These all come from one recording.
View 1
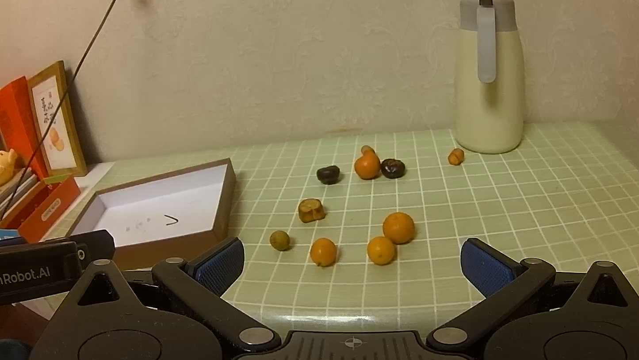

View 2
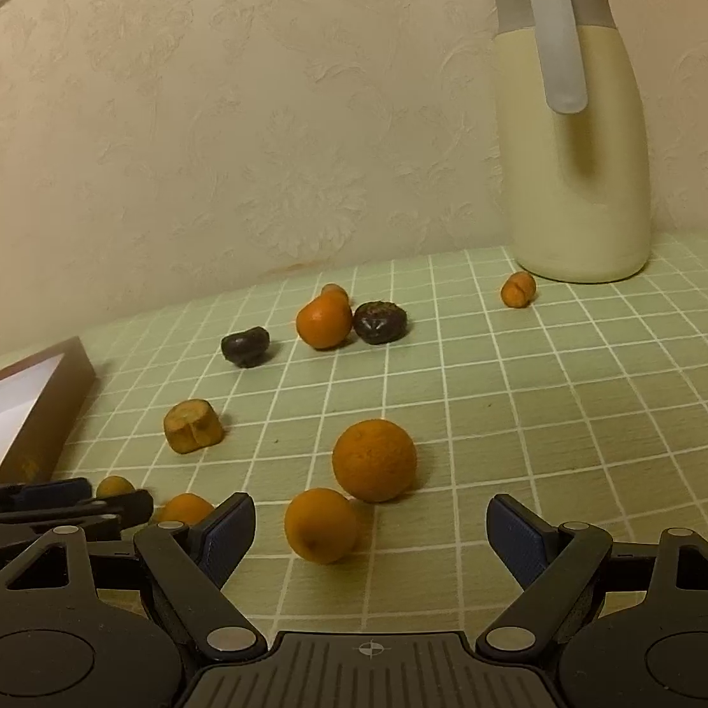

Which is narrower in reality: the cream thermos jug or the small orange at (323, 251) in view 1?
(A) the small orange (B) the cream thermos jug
A
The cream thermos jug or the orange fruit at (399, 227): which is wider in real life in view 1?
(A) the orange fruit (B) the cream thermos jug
B
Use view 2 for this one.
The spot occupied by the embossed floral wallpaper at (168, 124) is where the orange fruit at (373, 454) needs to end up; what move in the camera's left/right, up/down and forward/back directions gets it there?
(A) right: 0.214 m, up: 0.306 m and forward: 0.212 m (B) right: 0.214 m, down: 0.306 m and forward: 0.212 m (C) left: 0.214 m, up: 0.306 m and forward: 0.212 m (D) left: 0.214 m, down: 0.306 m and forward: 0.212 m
C
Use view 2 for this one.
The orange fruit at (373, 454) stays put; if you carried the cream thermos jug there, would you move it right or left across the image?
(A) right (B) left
B
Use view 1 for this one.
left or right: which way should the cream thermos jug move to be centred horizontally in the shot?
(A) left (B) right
A
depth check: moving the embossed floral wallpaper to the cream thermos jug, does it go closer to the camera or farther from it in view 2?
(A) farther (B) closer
B
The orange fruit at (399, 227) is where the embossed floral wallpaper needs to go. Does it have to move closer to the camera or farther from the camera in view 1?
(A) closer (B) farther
A
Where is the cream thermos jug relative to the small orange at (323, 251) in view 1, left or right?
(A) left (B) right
B
